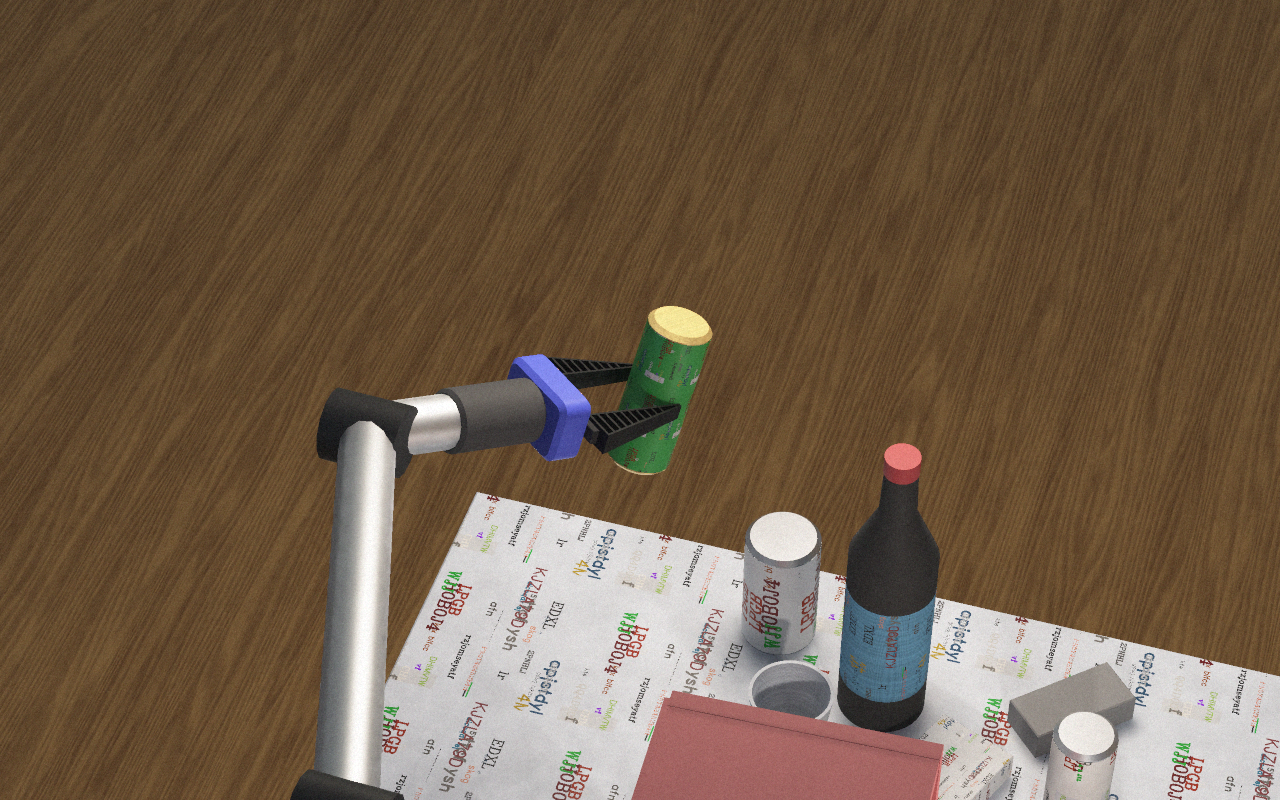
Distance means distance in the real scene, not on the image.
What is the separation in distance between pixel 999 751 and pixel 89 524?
1824 millimetres

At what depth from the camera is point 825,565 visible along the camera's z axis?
421.8 cm

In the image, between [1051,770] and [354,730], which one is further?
[1051,770]

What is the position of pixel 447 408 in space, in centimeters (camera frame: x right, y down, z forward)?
(-14.6, 0.6, 246.5)

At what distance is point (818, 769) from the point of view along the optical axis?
1990 mm

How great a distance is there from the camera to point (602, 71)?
493.7cm

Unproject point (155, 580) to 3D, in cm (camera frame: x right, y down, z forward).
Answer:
(-62.4, 23.2, 419.0)

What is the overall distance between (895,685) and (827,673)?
104 mm

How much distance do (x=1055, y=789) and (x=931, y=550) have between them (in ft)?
0.720

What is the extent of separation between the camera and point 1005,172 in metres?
4.777

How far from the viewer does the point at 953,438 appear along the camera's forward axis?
438.5 centimetres

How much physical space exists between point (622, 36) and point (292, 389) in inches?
35.32

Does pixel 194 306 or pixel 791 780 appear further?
pixel 194 306

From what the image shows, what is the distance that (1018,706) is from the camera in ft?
9.151

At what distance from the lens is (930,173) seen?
4.774 m

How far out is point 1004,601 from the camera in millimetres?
4176

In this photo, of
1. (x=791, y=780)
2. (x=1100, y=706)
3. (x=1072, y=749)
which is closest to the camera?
(x=791, y=780)
